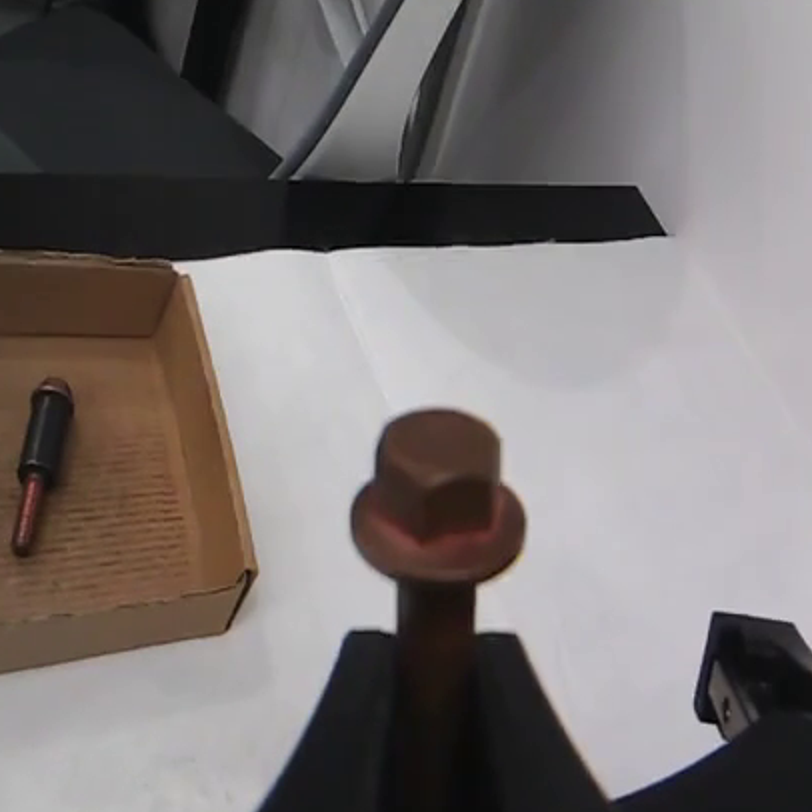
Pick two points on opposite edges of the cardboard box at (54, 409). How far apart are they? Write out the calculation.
Physical size: about 16.4 cm
Edge pixels: (47, 254), (67, 658)
Apparent size = sqrt((67 - 47)^2 + (658 - 254)^2) = 404 px
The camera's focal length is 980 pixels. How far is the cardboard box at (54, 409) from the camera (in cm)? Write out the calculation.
Depth = focal length * physical size / apparent size = 980 * 16.4 / 404 = 39.8 cm
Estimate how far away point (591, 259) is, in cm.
58.7
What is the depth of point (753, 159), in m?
0.594
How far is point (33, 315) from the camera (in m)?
0.420
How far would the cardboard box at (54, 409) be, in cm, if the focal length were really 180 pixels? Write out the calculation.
Depth = focal length * physical size / apparent size = 180 * 16.4 / 404 = 7.3 cm
